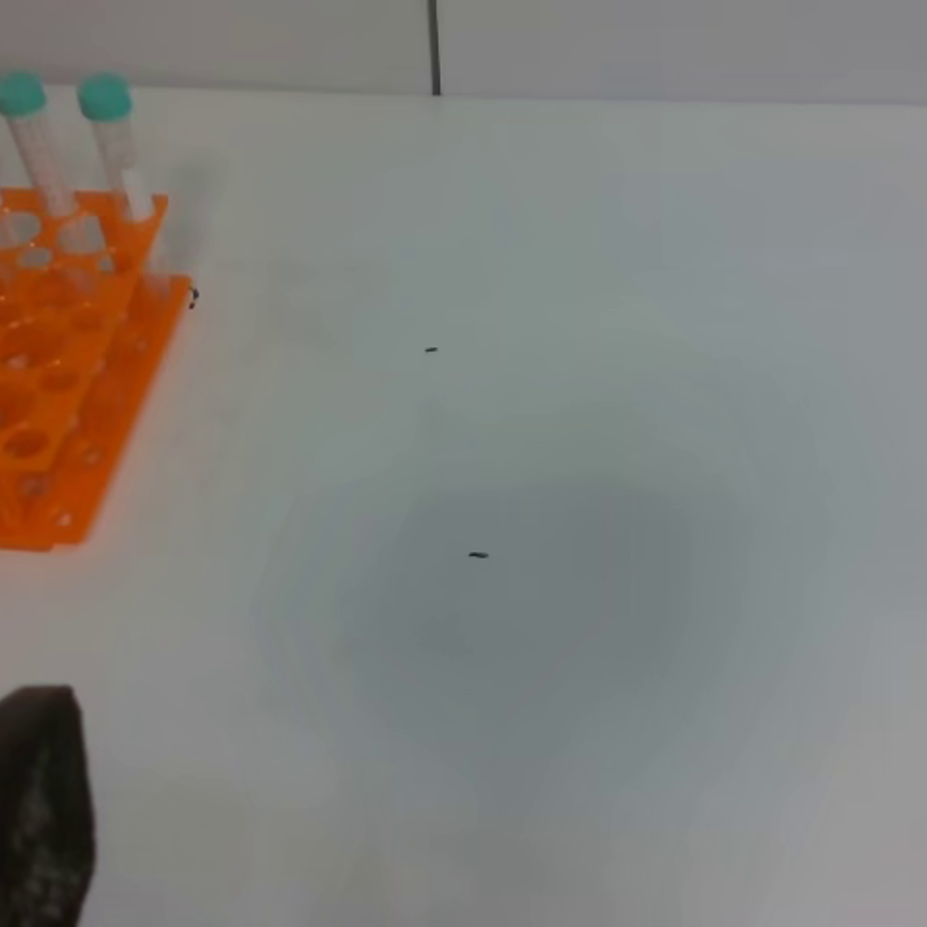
Does aligning the hand with the teal-green cap near (105, 91) involve moving right?
No

What's the range from the camera to the teal-green cap near (105, 91) (cm)? Answer in a sentence.
The scene depth at the teal-green cap near (105, 91) is 48.0 cm.

